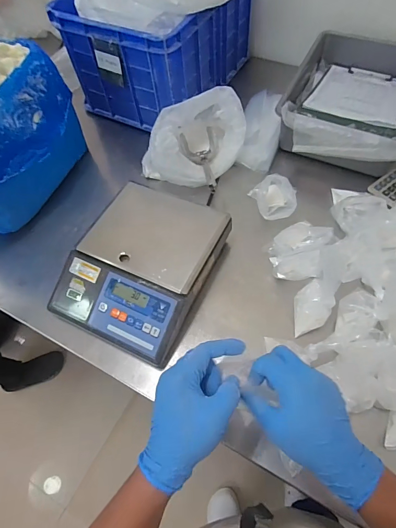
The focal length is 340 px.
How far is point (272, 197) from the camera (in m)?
0.705
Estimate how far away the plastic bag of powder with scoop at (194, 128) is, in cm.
79.8
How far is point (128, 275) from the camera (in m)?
0.621
